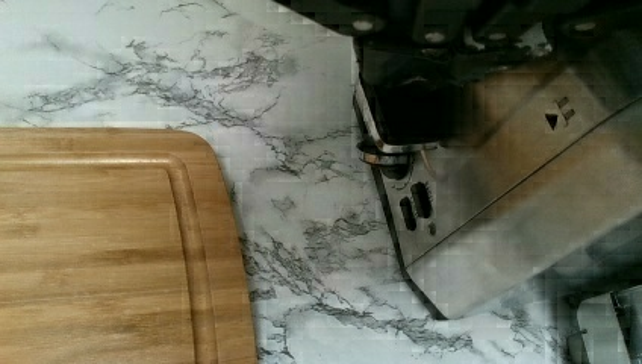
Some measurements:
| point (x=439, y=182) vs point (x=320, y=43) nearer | point (x=439, y=182) |
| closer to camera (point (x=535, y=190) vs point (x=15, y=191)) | point (x=535, y=190) |
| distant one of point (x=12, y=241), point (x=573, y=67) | point (x=12, y=241) |
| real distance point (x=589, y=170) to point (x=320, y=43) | 226 millimeters |
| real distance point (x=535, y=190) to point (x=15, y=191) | 217 millimeters |
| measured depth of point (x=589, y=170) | 132 millimeters |
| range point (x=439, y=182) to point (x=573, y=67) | 76 millimeters |
